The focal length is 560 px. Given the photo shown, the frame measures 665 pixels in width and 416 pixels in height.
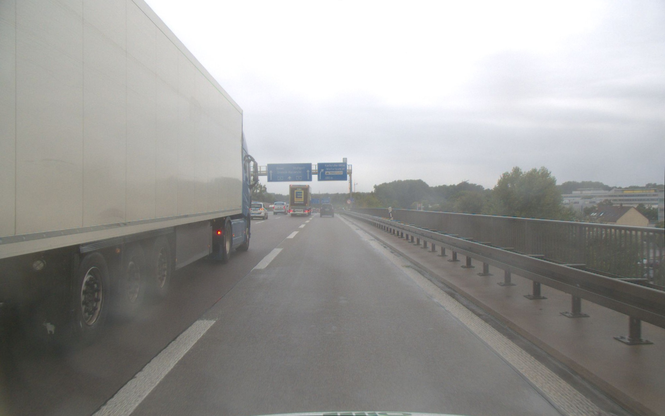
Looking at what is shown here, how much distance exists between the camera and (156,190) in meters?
7.70

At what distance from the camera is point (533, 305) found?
743cm

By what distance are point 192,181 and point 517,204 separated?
59172 mm

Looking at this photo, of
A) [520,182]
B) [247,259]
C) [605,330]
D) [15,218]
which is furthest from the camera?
[520,182]

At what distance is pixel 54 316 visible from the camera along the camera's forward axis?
493 centimetres

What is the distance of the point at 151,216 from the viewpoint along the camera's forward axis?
755cm

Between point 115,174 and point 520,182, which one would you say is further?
point 520,182

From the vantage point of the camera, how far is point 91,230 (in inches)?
217

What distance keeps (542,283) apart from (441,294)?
1.57 m

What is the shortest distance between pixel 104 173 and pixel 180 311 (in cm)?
235

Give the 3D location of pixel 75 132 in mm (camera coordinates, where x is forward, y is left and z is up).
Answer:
(5123, 2405, 626)

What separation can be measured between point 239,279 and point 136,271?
3.31 metres

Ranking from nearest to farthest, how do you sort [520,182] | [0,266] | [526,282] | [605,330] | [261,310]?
1. [0,266]
2. [605,330]
3. [261,310]
4. [526,282]
5. [520,182]

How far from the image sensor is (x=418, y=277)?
11.0 m

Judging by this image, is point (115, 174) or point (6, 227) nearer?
point (6, 227)

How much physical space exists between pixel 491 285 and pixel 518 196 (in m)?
58.2

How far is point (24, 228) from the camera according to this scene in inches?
169

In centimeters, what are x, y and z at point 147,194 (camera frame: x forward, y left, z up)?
(729, 248, 13)

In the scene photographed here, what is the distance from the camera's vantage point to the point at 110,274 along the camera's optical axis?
633 cm

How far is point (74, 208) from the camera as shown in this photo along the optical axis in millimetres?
5144

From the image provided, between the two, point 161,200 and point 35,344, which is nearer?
point 35,344

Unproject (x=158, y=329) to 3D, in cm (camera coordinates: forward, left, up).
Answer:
(640, 205, -136)

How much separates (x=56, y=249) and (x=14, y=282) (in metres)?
0.63
